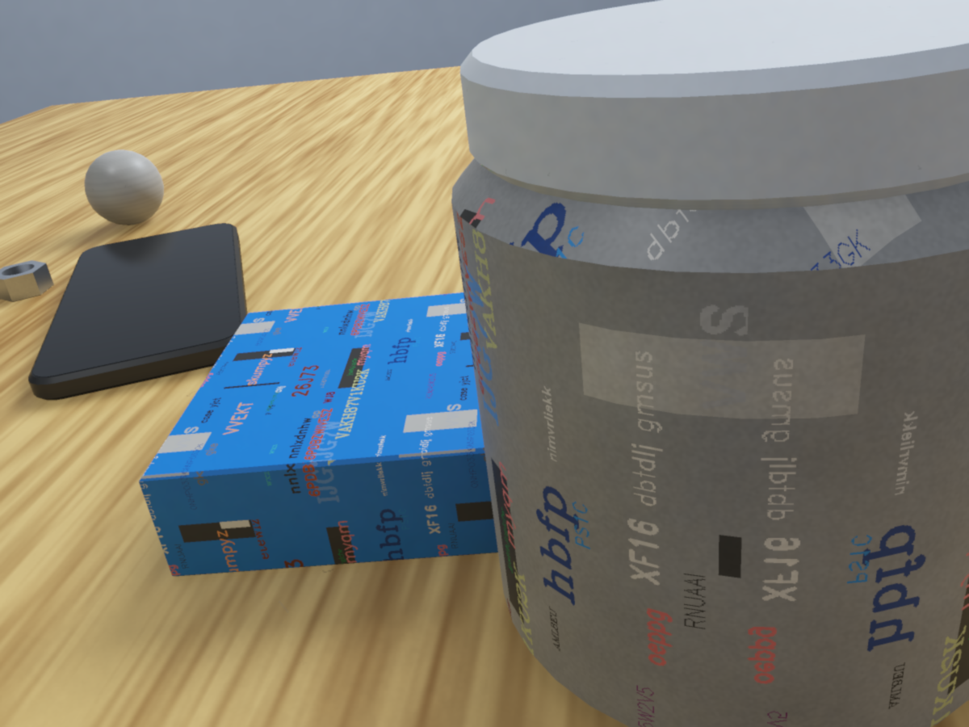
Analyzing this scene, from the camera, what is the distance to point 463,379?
0.198 m

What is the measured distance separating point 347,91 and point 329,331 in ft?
1.861

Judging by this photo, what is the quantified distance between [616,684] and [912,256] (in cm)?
7.6

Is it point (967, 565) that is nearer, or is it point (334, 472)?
point (967, 565)

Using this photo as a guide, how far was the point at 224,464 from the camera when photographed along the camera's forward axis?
17.7 cm

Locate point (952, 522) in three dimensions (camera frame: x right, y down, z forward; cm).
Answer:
(5.9, 2.0, 11.0)

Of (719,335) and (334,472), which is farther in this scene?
(334,472)

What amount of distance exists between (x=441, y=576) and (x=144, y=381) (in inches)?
5.72

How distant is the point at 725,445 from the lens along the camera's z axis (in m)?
0.104

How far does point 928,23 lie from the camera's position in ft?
0.334

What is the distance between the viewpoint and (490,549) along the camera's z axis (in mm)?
182

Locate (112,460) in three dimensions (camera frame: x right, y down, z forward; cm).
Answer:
(-10.1, 2.6, 23.6)

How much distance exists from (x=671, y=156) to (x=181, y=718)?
0.418 feet

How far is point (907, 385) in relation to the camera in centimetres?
9.8

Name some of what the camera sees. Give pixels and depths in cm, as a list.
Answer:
- jar (728, 354): 9.8 cm
- ball (123, 187): 42.2 cm

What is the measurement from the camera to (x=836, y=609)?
11.3cm

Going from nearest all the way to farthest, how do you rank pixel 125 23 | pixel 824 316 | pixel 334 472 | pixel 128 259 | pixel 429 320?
pixel 824 316 < pixel 334 472 < pixel 429 320 < pixel 128 259 < pixel 125 23

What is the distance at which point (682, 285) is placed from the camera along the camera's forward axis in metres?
0.096
